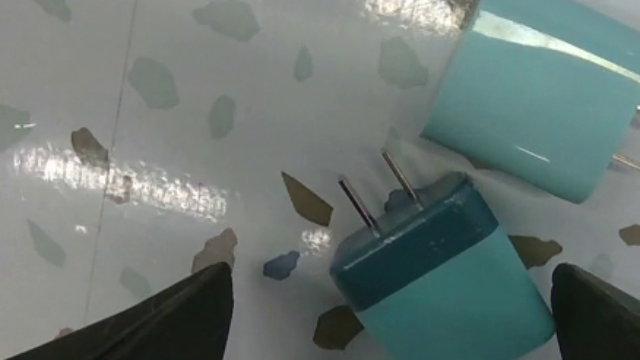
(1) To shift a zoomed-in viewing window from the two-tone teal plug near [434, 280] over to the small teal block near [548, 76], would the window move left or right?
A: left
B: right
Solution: B
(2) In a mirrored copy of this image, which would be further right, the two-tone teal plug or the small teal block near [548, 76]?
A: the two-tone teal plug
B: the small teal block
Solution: A
